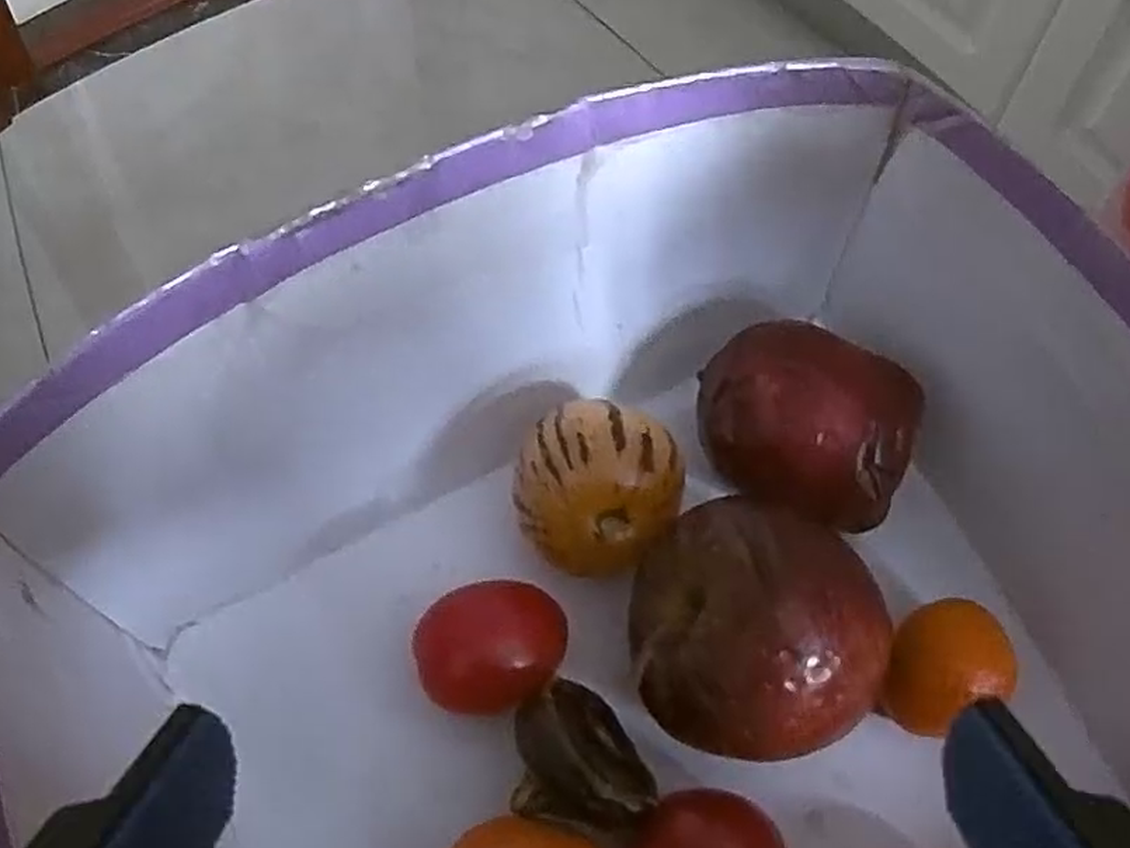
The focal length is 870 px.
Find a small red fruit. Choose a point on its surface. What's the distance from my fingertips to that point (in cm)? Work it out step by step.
Where the fingertips would meet: at (591, 696), depth ≈ 13.1 cm
Small red fruit: at (490, 646), depth ≈ 20.6 cm
Ahead = object depth - fingertip depth = 20.6 - 13.1 = 7.5 cm
Right of the fingertips ≈ -2.5 cm
Down from the fingertips ≈ 0.8 cm
Straight-line distance = √(ahead² + right² + down²) = √(7.5² + (-2.5)² + 0.8²) = 7.9 cm
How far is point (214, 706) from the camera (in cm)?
22.2
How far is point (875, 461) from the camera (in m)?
0.222
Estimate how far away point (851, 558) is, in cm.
20.5
